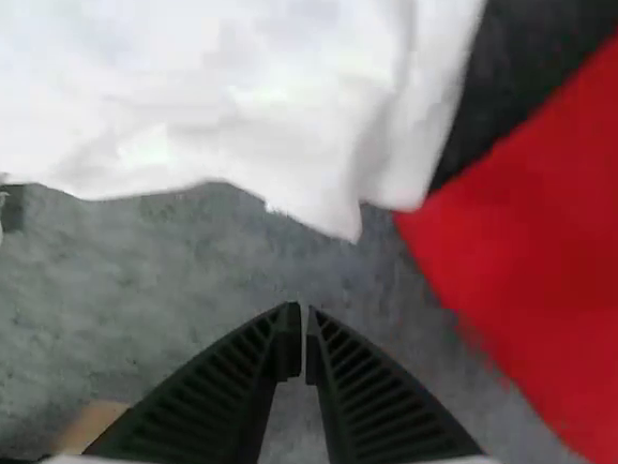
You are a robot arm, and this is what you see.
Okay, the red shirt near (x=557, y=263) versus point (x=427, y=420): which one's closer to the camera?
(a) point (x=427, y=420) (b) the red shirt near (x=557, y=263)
(a) point (x=427, y=420)
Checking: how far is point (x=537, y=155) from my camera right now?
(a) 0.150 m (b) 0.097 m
(a) 0.150 m
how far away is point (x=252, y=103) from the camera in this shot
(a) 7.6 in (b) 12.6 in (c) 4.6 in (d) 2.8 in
(a) 7.6 in
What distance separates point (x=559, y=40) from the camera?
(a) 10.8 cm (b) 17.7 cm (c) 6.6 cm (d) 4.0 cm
(b) 17.7 cm
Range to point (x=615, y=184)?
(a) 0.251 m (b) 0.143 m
(b) 0.143 m
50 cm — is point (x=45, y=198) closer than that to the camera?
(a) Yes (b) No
(a) Yes
